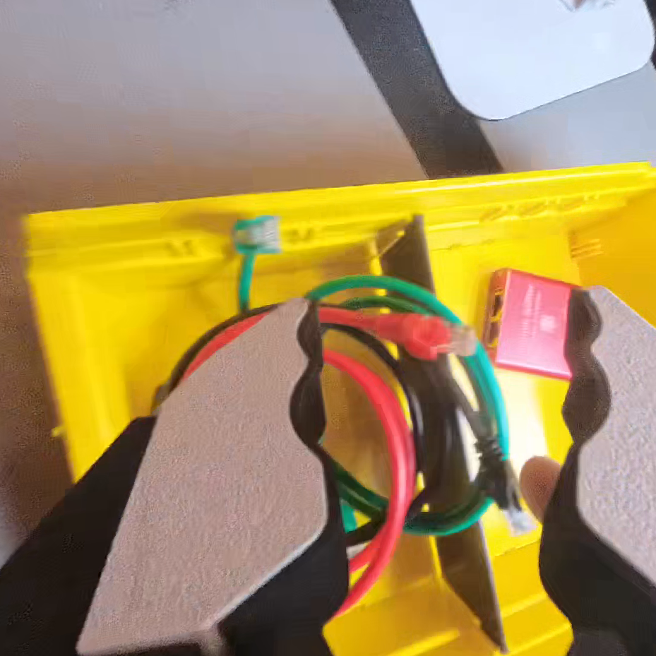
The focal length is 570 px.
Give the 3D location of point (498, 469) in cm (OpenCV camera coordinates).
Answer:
(6.7, 5.4, 20.8)

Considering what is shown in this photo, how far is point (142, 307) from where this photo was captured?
0.30m

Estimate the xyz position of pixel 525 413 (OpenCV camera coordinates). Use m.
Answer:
(0.122, 0.052, 0.326)

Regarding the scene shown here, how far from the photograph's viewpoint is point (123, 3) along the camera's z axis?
1.002ft

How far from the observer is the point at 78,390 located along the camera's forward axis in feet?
0.80

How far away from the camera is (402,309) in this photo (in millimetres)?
236

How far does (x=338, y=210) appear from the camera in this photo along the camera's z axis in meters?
0.22

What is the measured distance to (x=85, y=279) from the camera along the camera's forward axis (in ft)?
0.85

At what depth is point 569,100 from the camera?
34.4 cm

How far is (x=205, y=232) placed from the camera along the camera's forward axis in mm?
222

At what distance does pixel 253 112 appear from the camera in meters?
0.31
